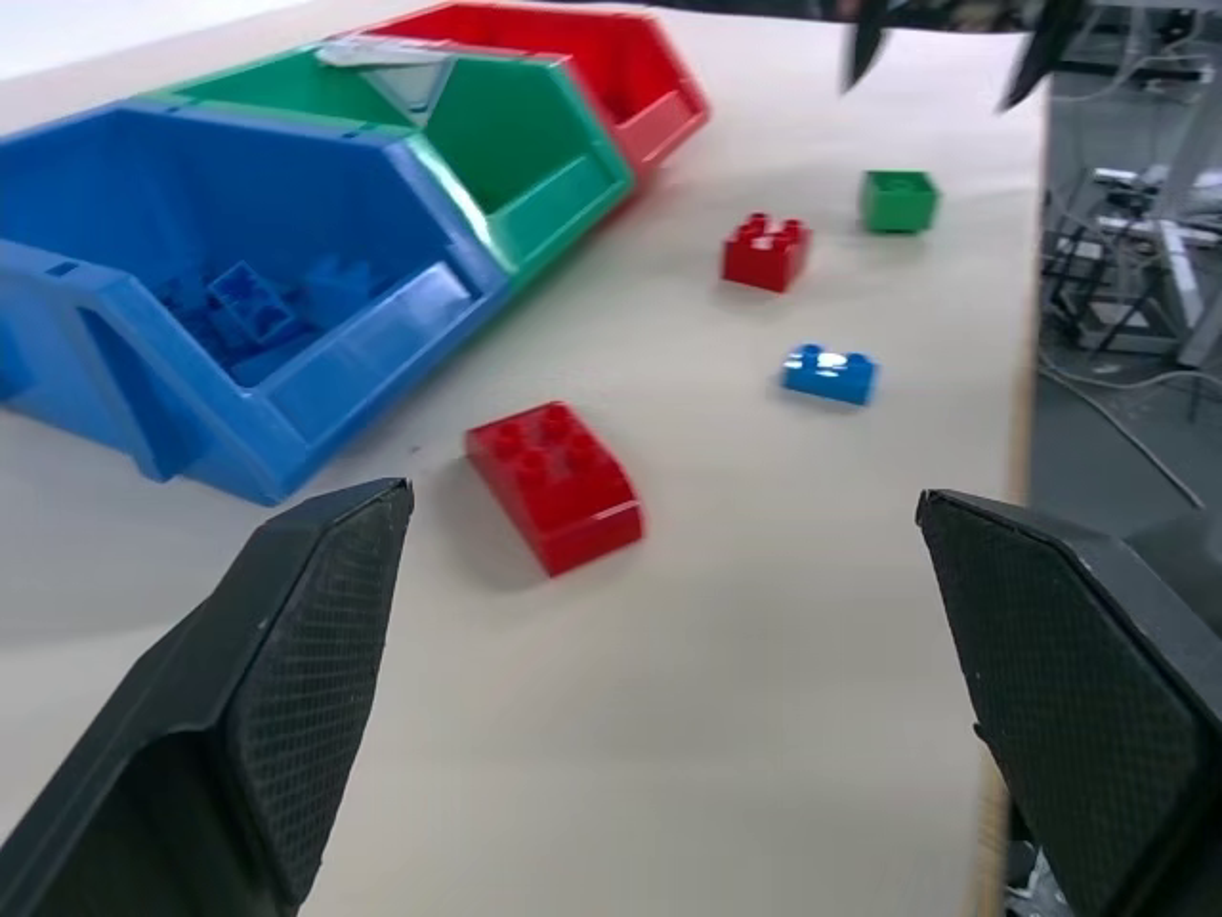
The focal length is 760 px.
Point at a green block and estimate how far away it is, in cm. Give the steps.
Position in the image: (898, 199)
Edges: (860, 201), (936, 201)
Span in the image = 936 - 860 = 76 px
Physical span ≈ 3.6 cm
Depth = focal length * physical span / span in the image = 760 * 3.6 / 76 = 36.0 cm
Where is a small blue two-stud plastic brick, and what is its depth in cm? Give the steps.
Position in the image: (842, 377)
Edges: (783, 364), (871, 382)
Span in the image = sqrt((871 - 783)^2 + (382 - 364)^2) = 90 px
Physical span ≈ 3.1 cm
Depth = focal length * physical span / span in the image = 760 * 3.1 / 90 = 26.2 cm
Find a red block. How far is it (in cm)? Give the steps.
Position in the image: (558, 482)
Edges: (510, 515), (606, 449)
Span in the image = sqrt((606 - 510)^2 + (515 - 449)^2) = 116 px
Physical span ≈ 3.4 cm
Depth = focal length * physical span / span in the image = 760 * 3.4 / 116 = 22.3 cm
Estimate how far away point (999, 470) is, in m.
0.234
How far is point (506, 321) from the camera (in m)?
0.314
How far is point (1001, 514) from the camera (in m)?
0.086
